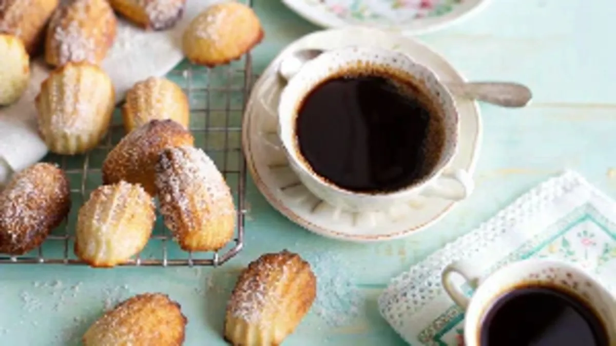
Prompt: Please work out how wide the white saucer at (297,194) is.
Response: about 12.9 centimetres

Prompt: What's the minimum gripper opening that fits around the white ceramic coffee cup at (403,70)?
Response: about 8.7 centimetres

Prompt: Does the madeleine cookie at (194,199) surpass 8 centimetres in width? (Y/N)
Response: N

